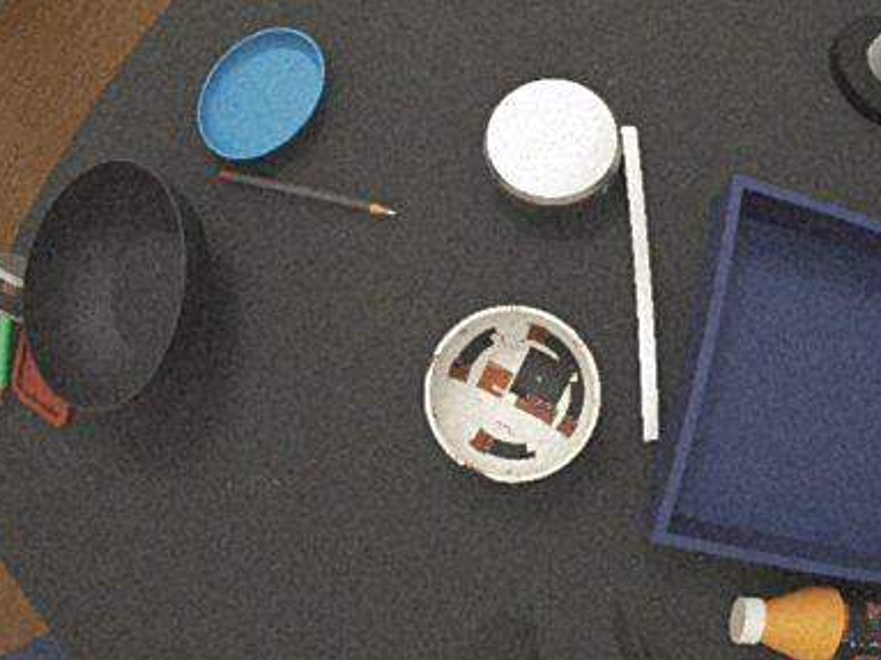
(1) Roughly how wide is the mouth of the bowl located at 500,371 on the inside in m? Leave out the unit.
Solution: 0.091
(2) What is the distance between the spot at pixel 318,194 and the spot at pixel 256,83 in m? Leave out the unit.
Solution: 0.119
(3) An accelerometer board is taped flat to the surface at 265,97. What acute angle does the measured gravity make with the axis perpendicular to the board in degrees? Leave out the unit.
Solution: 0
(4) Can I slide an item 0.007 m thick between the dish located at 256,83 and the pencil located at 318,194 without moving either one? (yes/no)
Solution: Yes
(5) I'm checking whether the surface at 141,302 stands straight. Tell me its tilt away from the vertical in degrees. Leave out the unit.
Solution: 90
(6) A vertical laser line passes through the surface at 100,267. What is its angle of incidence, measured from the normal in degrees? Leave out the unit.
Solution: 37
